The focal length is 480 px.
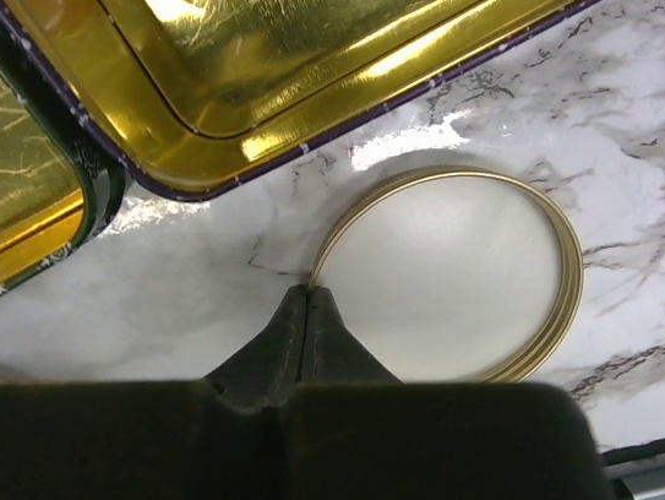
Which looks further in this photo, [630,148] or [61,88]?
[630,148]

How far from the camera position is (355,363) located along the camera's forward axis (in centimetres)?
8.7

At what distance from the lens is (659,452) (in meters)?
0.211

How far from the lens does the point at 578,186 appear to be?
0.146 meters

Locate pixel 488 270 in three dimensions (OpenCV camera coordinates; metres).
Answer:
(0.050, 0.006, 0.156)

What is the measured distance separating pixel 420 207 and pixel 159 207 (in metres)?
0.076

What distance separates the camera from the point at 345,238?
0.146m

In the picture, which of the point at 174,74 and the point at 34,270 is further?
the point at 174,74

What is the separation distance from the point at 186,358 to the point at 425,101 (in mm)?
110

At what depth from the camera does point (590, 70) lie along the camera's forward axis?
13.1 centimetres

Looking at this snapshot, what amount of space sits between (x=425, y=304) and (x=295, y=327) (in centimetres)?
6.4

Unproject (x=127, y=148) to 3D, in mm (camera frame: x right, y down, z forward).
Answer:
(-32, -16, 75)

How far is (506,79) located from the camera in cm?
13.0

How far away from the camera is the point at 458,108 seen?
0.133m

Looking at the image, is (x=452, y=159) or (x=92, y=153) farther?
(x=452, y=159)

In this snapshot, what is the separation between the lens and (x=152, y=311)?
0.494 ft
